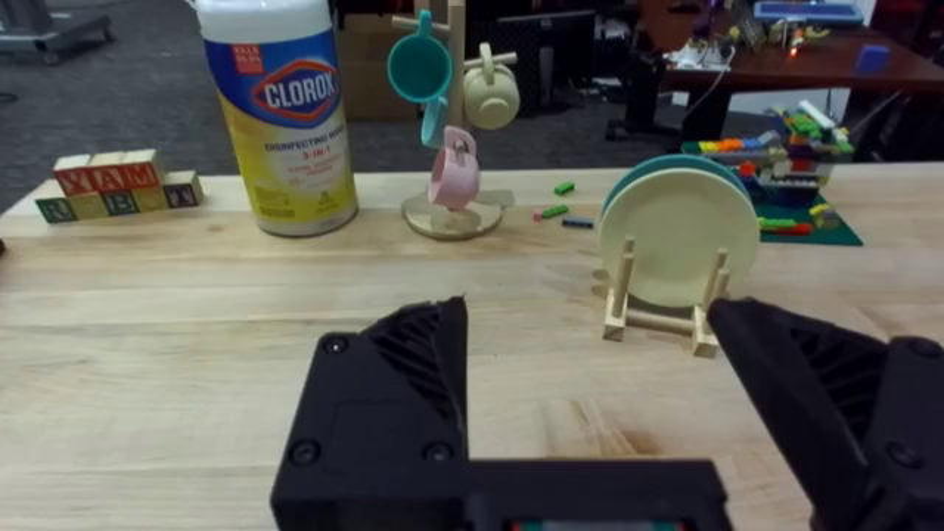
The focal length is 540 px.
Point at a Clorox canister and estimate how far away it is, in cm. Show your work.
Pixel: (278, 114)
Endpoints: (226, 121), (343, 105)
Apparent size = √((343 − 226)² + (121 − 105)²) = 118 px
Physical size ≈ 10.5 cm
Depth = focal length × physical size ÷ apparent size = 540 × 10.5 ÷ 118 = 48.1 cm
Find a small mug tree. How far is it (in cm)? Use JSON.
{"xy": [456, 121], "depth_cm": 50.6}
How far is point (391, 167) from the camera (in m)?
2.703
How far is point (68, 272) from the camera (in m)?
0.504
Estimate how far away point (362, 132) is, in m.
3.071
